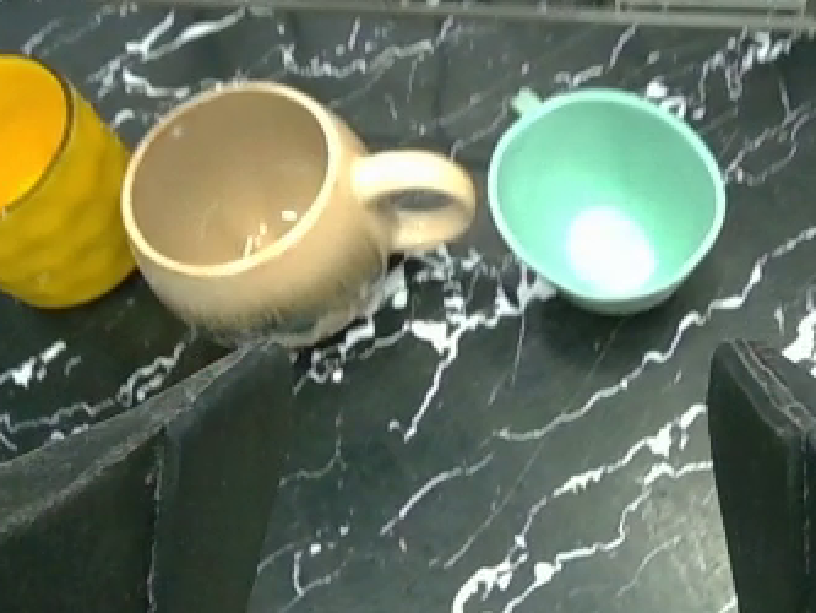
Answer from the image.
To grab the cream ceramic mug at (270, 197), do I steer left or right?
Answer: left
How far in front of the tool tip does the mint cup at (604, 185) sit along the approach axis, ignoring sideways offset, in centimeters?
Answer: 20.7
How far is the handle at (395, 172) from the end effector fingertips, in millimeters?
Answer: 230
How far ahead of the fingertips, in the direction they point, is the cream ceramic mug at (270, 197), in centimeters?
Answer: 20.7
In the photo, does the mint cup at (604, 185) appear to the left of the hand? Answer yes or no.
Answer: no
